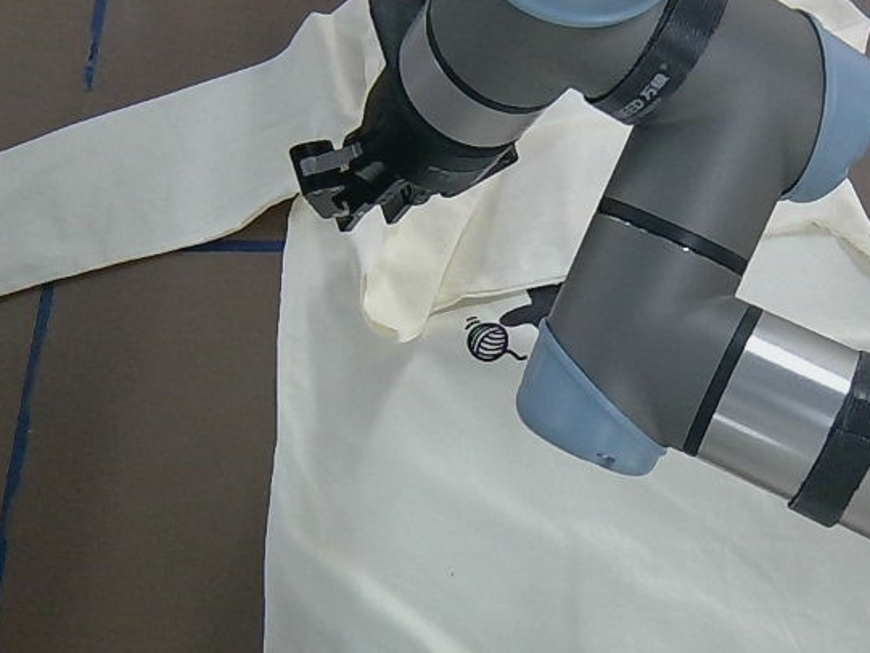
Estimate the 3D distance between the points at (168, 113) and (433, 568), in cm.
44.9
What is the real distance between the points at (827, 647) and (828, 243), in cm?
31.7
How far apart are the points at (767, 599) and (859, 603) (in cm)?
6.6
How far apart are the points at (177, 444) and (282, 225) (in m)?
0.19
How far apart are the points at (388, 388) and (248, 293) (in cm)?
14.1
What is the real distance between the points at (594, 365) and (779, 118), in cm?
13.4
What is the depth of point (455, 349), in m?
0.86
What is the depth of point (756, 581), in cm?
80.2
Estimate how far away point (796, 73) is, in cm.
48.5
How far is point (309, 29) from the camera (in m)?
0.94
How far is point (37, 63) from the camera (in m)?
0.95
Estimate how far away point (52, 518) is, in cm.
81.9
